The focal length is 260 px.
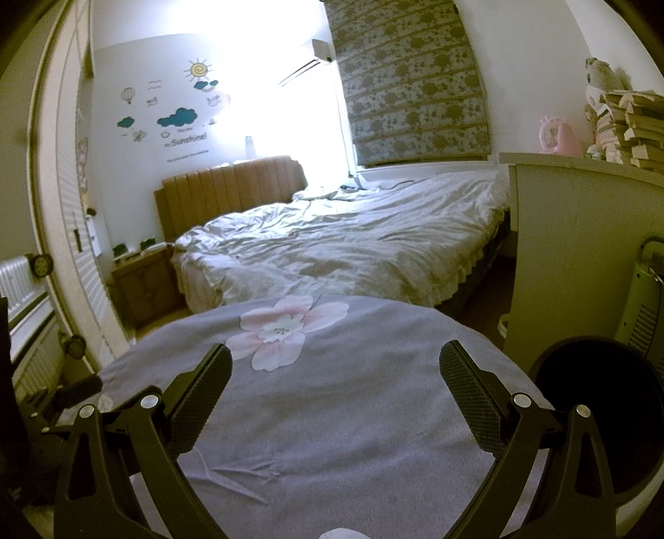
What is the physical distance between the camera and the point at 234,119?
7.318 feet

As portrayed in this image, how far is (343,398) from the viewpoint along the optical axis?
210 millimetres

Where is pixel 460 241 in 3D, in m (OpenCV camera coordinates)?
(0.462, -0.105, 0.850)

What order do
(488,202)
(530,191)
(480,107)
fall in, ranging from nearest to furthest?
(530,191) < (488,202) < (480,107)

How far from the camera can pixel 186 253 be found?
154.9 centimetres

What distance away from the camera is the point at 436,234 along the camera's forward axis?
2.840 ft

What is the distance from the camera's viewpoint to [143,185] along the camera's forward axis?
176.3 centimetres

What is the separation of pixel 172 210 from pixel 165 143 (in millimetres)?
679

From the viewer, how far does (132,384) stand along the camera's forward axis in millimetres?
242

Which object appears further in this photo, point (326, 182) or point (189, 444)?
point (326, 182)

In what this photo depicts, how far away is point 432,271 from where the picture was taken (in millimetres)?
722

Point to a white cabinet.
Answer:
(582, 248)

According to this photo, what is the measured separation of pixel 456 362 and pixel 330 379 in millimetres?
170

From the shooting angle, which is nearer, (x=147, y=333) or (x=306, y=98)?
(x=147, y=333)

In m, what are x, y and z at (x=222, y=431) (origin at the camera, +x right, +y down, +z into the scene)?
(-0.100, 0.146, 0.187)

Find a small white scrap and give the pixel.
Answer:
(342, 535)

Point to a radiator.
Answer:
(21, 282)

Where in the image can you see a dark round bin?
(599, 412)

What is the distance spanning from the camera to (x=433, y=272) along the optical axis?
0.73 m

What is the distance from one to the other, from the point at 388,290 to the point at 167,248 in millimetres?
1793

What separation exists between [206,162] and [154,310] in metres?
1.45
